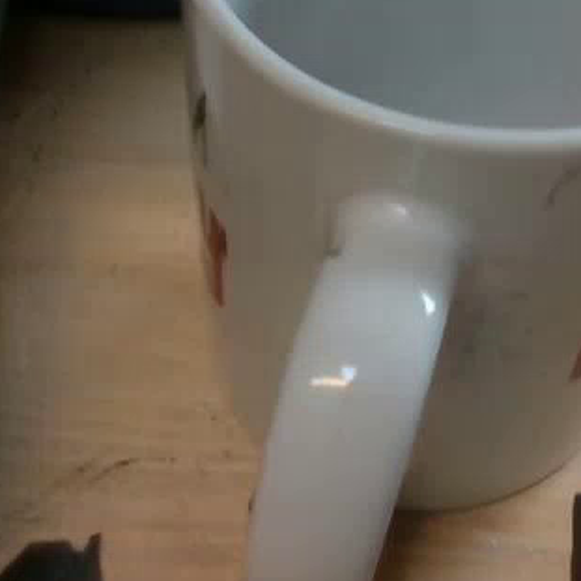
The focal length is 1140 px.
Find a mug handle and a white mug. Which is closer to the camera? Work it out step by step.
Mug handle: pixel (365, 346), depth ≈ 13.0 cm
White mug: pixel (473, 88), depth ≈ 21.6 cm
Comparison: 13.0 < 21.6
Closer: mug handle
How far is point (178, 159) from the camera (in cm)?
25.6
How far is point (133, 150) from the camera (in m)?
0.257
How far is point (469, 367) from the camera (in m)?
0.166
